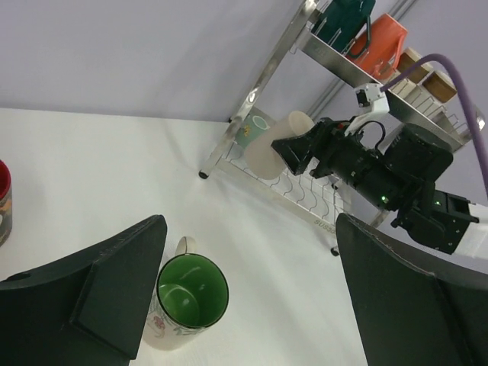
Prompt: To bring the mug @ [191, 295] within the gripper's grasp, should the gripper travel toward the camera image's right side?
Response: no

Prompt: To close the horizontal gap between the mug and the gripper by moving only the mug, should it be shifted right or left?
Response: right

